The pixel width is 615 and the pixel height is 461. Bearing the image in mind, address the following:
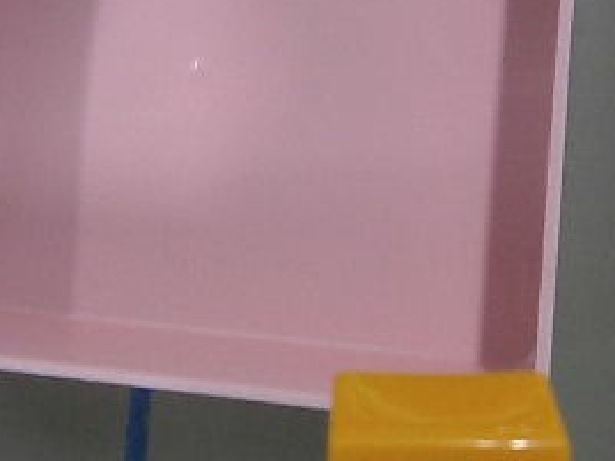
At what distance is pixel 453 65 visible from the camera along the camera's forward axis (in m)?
0.424

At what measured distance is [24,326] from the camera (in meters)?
0.437

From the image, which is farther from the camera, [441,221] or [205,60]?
[205,60]

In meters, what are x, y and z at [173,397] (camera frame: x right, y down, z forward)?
(-0.056, 0.070, 0.453)

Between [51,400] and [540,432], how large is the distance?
0.367 meters

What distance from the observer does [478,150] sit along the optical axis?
41.9 cm

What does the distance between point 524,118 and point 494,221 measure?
43 mm

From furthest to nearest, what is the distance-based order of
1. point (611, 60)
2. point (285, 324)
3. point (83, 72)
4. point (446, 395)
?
point (83, 72) > point (285, 324) > point (611, 60) > point (446, 395)

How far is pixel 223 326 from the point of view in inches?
17.62

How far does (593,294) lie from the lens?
1.331 ft

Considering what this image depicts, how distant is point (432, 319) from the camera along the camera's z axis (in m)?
0.422

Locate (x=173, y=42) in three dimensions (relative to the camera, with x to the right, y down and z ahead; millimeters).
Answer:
(-58, -82, 460)

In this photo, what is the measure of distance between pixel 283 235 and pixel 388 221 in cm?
4.5

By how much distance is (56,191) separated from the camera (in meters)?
0.472

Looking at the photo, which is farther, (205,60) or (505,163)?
(205,60)

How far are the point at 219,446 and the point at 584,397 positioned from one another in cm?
14.9

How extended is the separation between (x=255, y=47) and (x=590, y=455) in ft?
0.699

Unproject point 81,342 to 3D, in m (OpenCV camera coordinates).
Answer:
(-0.084, 0.042, 0.406)

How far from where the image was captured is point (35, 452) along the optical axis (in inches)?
18.51

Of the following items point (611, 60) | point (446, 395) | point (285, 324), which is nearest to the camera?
point (446, 395)

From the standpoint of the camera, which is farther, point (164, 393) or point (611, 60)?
point (164, 393)

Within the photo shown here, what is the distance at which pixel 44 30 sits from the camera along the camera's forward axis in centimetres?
47.9

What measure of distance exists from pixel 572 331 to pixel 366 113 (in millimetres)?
120
